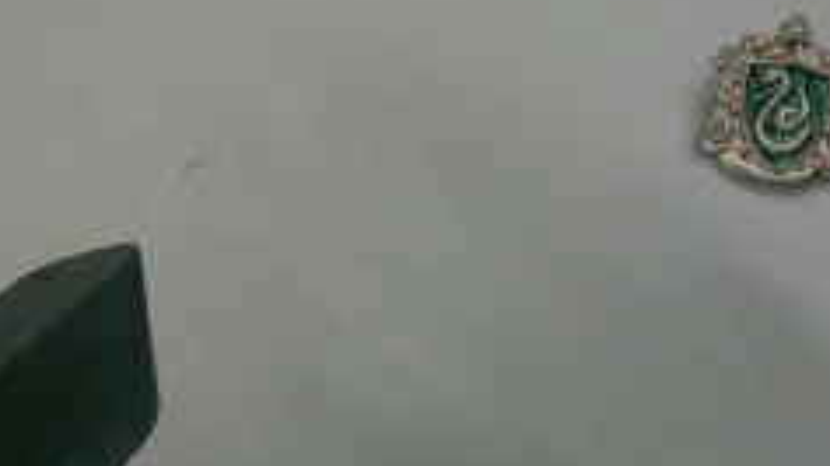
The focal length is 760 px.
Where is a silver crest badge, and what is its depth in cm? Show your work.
Position in the image: (782, 89)
Edge pixels: (768, 187), (800, 15)
Size in pixels = sqrt((800 - 768)**2 + (187 - 15)**2) = 175 px
Physical size ~ 3.9 cm
Distance from the camera = focal length * physical size / size in pixels = 760 * 3.9 / 175 = 16.9 cm
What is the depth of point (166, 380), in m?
0.146
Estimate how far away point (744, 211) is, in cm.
16.6
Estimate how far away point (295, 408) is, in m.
0.145
